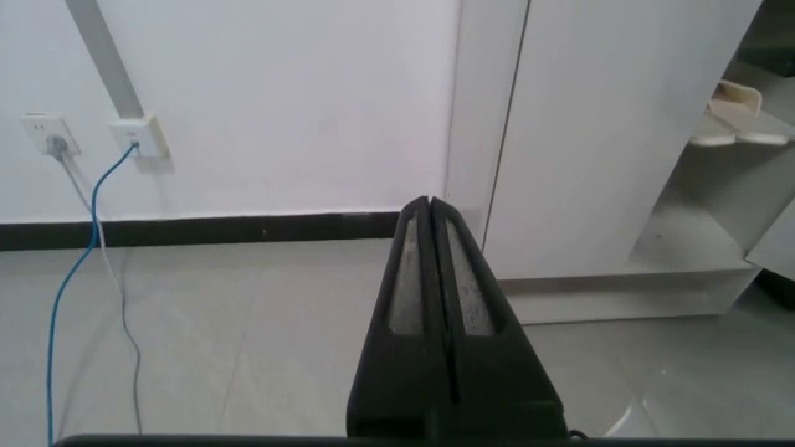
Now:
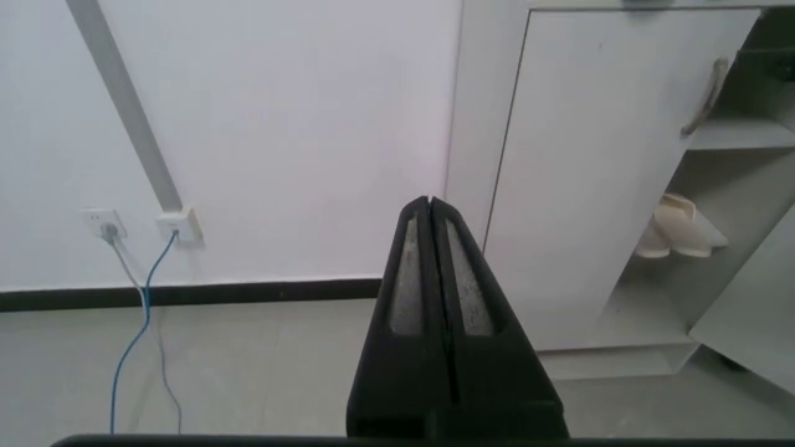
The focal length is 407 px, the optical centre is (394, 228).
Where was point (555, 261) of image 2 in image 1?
[594, 138]
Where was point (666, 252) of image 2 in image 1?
[731, 139]
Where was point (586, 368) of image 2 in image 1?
[621, 309]
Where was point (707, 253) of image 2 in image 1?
[783, 140]
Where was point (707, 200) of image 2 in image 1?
[773, 87]
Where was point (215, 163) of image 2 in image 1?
[177, 52]
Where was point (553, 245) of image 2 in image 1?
[592, 111]
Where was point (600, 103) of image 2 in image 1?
out of view
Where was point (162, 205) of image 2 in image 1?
[117, 109]
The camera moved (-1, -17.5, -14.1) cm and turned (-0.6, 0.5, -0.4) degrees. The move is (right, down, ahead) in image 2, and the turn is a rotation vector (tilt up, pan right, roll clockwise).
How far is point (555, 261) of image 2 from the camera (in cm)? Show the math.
Same point in image 1: (594, 138)
Lens distortion: small
Without the rotation = (594, 138) rotated by (0.6, -0.5, 0.4) degrees = (591, 135)
Parallax in y = 135 − 261 = -126 px
Pixels from centre = 135 − 228 = -93 px
Depth = (focal length × move down − pixels from centre × move ahead) / parallax = (407 × (-17.5) − (-93) × (-14.1)) / (-126) = (-7122.5 − 1311.3) / (-126) = -8433.8 / (-126) = 66.9 cm
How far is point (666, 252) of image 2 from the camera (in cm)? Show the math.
Same point in image 1: (731, 139)
Lens distortion: small
Without the rotation = (731, 139) rotated by (0.6, -0.5, 0.4) degrees = (726, 138)
Parallax in y = 138 − 252 = -114 px
Pixels from centre = 138 − 228 = -90 px
Depth = (focal length × move down − pixels from centre × move ahead) / parallax = (407 × (-17.5) − (-90) × (-14.1)) / (-114) = (-7122.5 − 1269) / (-114) = -8391.5 / (-114) = 73.6 cm
